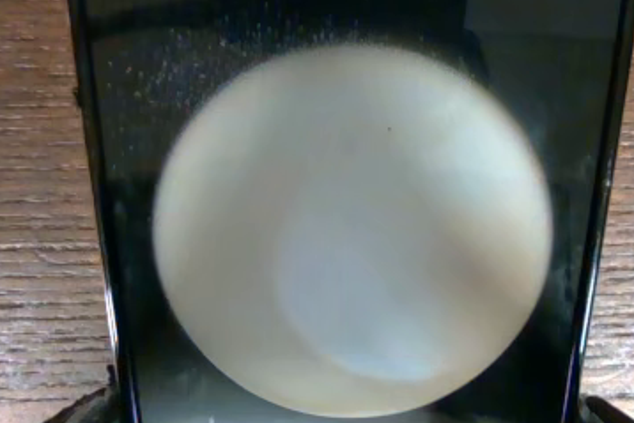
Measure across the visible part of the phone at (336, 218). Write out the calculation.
Physical size ≈ 7.7 cm
Endpoints: (98, 218), (603, 218)
Size in the image = 603 − 98 = 505 px
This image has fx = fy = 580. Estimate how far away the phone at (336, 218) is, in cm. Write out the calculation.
Depth = focal length × physical size / size in the image = 580 × 7.7 / 505 = 8.8 cm
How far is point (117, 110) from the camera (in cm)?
8.1
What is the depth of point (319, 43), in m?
0.079
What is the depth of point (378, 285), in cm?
8.9
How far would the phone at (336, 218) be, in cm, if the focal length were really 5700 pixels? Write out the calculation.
Depth = focal length × physical size / size in the image = 5700 × 7.7 / 505 = 86.9 cm
